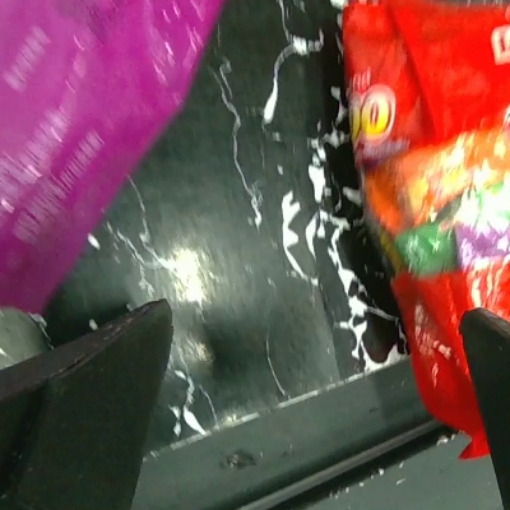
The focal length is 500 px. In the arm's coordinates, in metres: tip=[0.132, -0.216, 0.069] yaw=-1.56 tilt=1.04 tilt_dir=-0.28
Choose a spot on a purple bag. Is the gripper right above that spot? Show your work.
Purple bag: at (43, 137)
Going straight down, the gripper lands at: (256, 316)
Offset right in the picture ≈ -0.076 m
Offset up in the picture ≈ 0.045 m
Picture right, in the arm's axes = (cos(yaw), sin(yaw)) = (cos(-1.56), sin(-1.56)) = (0.011, -1.000)
Picture up, in the arm's axes = (-sin(yaw), cos(yaw)) = (1.000, 0.011)
Move = offset right × picture right + offset up × picture up = -0.076 × (0.011, -1.000) + 0.045 × (1.000, 0.011) = (0.044, 0.076) m
New position = tip + move = (0.132, -0.216) + (0.044, 0.076) = (0.176, -0.140) m
Length of the move = √(0.044² + 0.076²) = 0.088 m
Lined up (within 0.02 m)? 0.088 ≥ 0.02, so no
